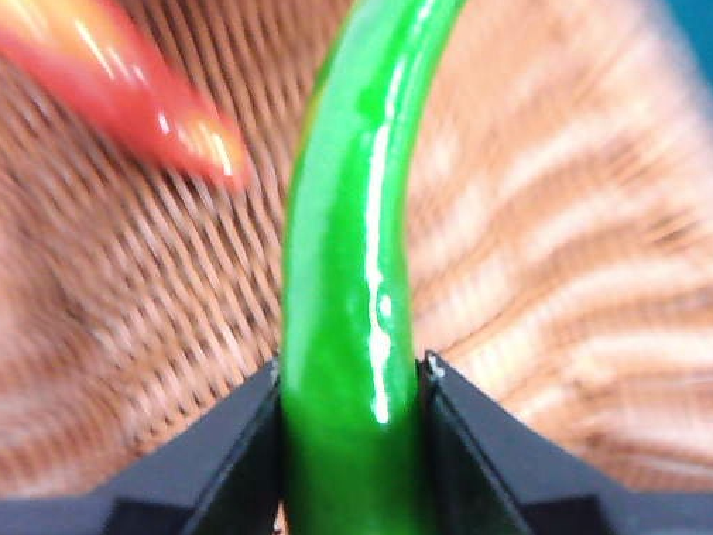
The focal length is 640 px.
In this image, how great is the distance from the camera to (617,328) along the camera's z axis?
18.5 cm

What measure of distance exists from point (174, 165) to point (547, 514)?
153 millimetres

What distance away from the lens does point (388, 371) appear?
0.336 feet

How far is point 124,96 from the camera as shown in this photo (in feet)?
0.56

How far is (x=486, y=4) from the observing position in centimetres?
17.8

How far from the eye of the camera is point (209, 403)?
194 mm

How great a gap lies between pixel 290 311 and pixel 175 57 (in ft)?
0.40

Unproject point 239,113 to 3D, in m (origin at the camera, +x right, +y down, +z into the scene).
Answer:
(-0.037, -0.049, 0.200)

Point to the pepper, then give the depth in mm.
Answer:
(353, 259), 104 mm

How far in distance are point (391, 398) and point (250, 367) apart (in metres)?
0.10

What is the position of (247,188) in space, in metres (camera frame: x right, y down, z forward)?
(-0.034, -0.025, 0.199)

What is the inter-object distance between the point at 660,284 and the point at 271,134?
12.0 cm

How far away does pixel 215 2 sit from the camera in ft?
0.65

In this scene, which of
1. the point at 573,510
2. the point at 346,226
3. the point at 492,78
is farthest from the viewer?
the point at 492,78

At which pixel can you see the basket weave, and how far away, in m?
(79, 301), 0.192 m

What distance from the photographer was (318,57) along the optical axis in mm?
202

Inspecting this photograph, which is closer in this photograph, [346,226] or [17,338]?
[346,226]

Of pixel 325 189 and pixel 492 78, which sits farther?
pixel 492 78

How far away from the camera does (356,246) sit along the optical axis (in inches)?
4.09
